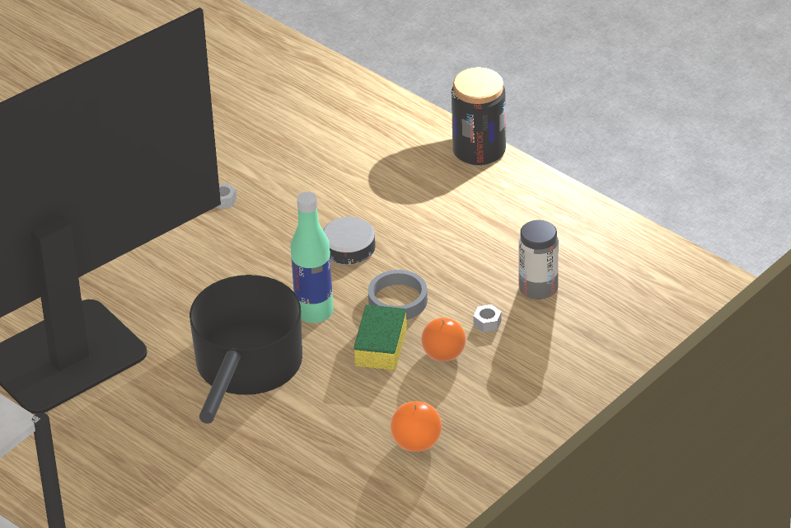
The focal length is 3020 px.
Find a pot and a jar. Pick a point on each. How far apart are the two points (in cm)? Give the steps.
Pot: at (245, 337), depth ≈ 468.9 cm
Jar: at (538, 260), depth ≈ 467.6 cm
Offset across the image ≈ 47.0 cm
Depth offset = 468.9 - 467.6 = 1.3 cm
Total distance = √(offset across the image² + depth offset²) = √(47.0² + 1.3²) = 47.0 cm
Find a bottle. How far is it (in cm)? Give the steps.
Location: (311, 262)
Edge pixels: (292, 258), (329, 256)
Size in the image = √((329 - 292)² + (258 - 256)²) = 37 px
Physical size ≈ 5.8 cm
Distance = focal length × physical size / size in the image = 3020 × 5.8 / 37 = 473.4 cm
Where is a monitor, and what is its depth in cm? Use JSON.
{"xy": [97, 198], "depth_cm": 452.7}
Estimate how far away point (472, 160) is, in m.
4.97
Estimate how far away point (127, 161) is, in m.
4.53
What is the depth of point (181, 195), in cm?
464.2
